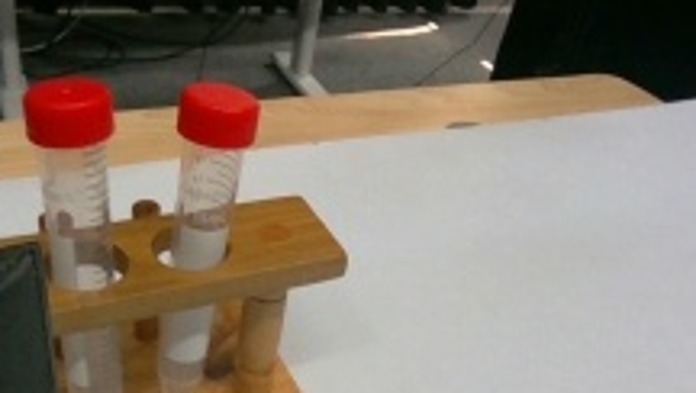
1. Tell me the distance from the viewpoint to the wooden rack at 272,246. Answer in a sentence.
The distance from the camera to the wooden rack at 272,246 is 0.211 meters.
2. For this image, determine the depth of pixel 259,53. Answer in a sentence.
Pixel 259,53 appears at a camera distance of 2.110 meters.
3. Let me know the depth of pixel 130,236. Answer in a sentence.
The range from the camera to pixel 130,236 is 0.202 meters.
